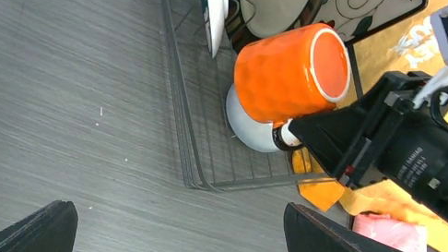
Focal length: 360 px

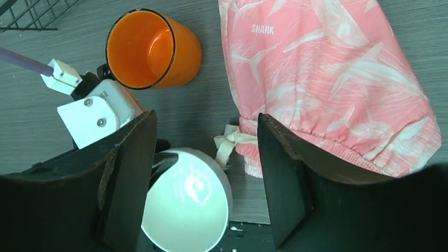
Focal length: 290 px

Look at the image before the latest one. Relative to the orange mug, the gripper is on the left.
